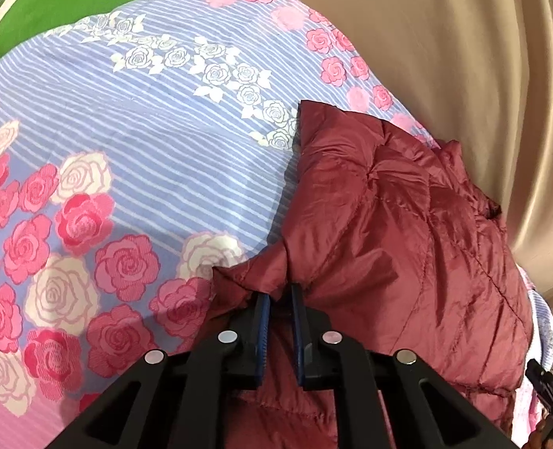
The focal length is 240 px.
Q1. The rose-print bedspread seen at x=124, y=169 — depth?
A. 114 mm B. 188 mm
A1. A.

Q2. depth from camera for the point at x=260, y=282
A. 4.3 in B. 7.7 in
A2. A.

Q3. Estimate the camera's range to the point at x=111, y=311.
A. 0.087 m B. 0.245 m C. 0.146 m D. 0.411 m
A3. A.

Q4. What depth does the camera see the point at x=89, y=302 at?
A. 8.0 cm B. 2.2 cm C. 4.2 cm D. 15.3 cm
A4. A.

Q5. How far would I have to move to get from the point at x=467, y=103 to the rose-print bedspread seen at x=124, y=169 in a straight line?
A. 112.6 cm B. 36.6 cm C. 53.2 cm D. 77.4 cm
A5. B.

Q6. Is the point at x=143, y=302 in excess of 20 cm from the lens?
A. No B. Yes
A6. A.

